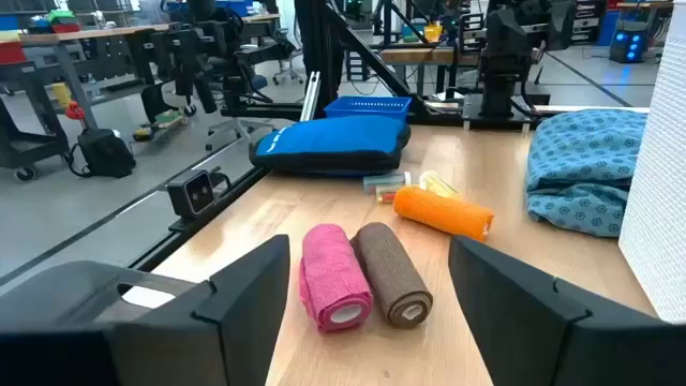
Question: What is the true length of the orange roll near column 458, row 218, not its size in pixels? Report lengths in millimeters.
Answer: 105mm

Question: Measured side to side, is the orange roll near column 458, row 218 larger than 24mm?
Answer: yes

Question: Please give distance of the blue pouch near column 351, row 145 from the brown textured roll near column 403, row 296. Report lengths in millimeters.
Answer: 275mm

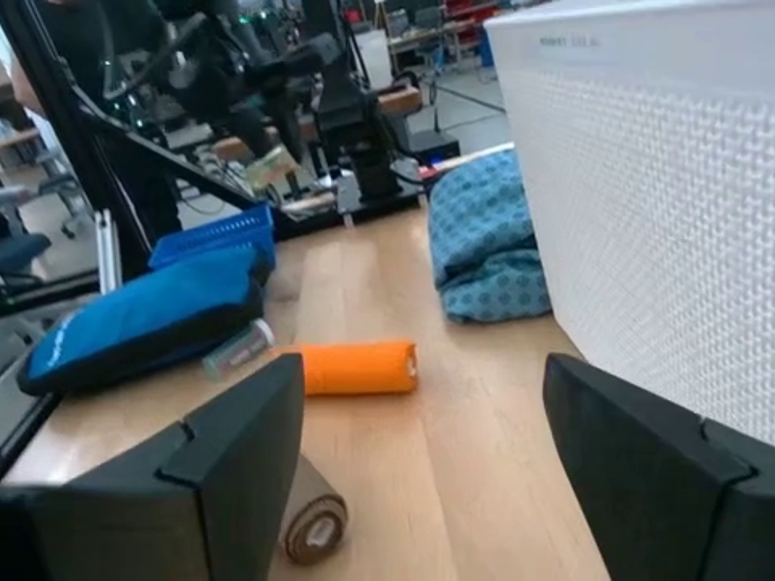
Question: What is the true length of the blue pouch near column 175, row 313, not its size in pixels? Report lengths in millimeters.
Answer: 234mm

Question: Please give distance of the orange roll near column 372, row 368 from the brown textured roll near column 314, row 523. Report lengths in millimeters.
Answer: 127mm

